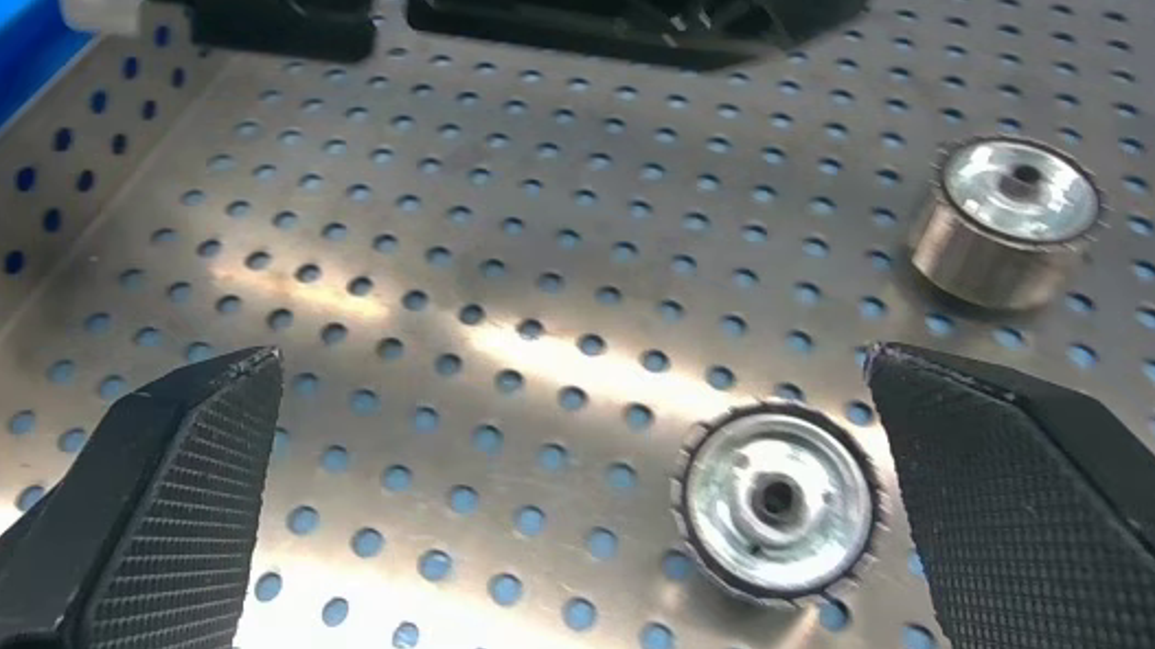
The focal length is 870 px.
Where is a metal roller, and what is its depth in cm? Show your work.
Position in the image: (1009, 215)
Opposite edges: (973, 304), (1039, 144)
Span in pixels = √((1039 − 973)² + (304 − 144)²) = 173 px
Real span ≈ 4.7 cm
Distance = focal length × real span ÷ span in pixels = 870 × 4.7 ÷ 173 = 23.6 cm
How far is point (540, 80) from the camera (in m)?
0.313
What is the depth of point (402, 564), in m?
0.206
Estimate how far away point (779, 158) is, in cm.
28.1
